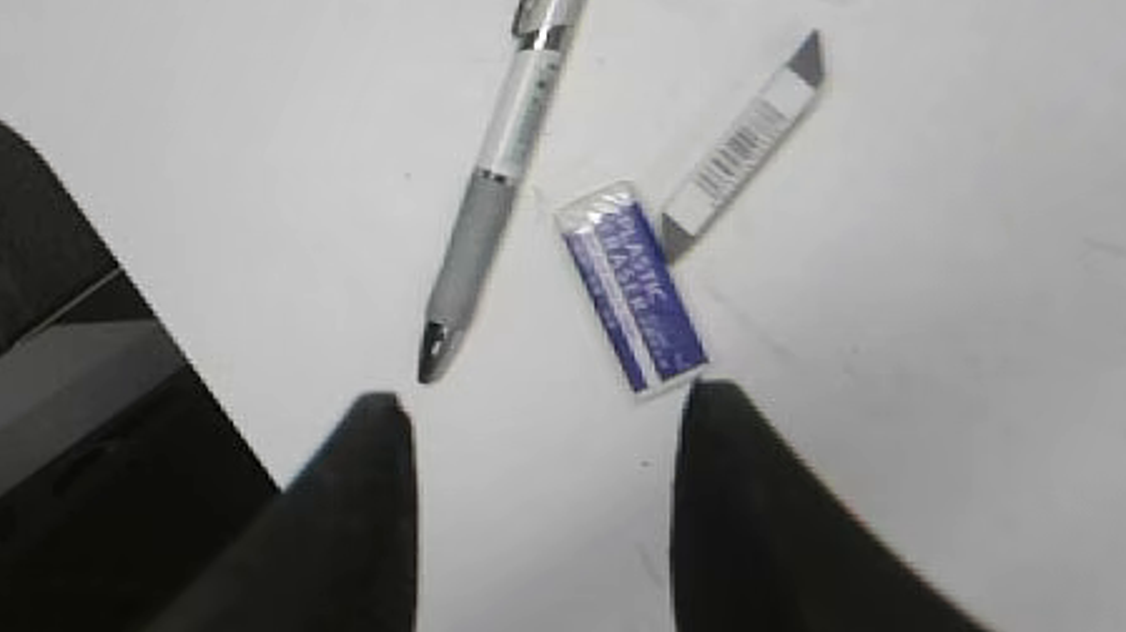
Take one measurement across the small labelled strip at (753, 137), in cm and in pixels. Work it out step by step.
Physical size ≈ 6.0 cm
Opposite edges: (662, 246), (824, 54)
Size in the image = √((824 − 662)² + (246 − 54)²) = 251 px
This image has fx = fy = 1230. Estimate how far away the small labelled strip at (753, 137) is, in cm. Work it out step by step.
Distance from the camera = focal length × physical size ÷ size in the image = 1230 × 6.0 ÷ 251 = 29.4 cm
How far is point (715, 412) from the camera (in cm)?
11.2
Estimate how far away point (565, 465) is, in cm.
30.0
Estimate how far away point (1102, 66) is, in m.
0.291
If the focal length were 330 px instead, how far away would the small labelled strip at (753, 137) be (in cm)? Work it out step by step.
Distance from the camera = focal length × physical size ÷ size in the image = 330 × 6.0 ÷ 251 = 7.9 cm
